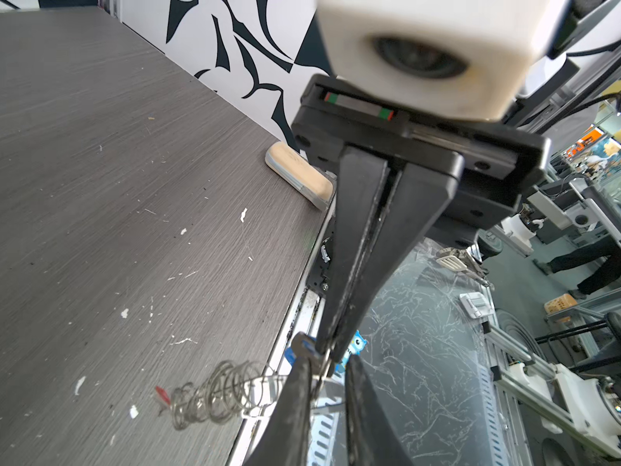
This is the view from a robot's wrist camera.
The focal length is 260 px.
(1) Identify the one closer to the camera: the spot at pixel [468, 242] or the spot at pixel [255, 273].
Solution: The spot at pixel [468, 242]
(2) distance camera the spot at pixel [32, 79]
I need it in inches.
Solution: 18.0 in
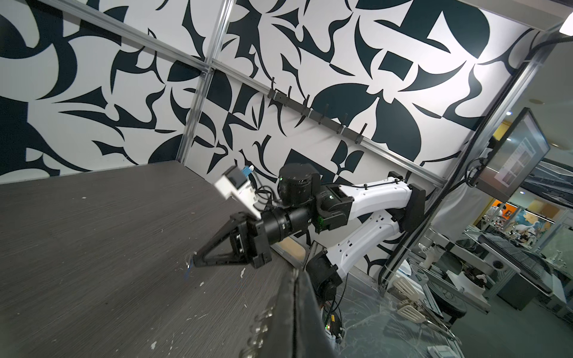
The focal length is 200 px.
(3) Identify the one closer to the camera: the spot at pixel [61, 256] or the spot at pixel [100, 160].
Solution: The spot at pixel [61, 256]
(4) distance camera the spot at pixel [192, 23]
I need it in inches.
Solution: 28.7 in
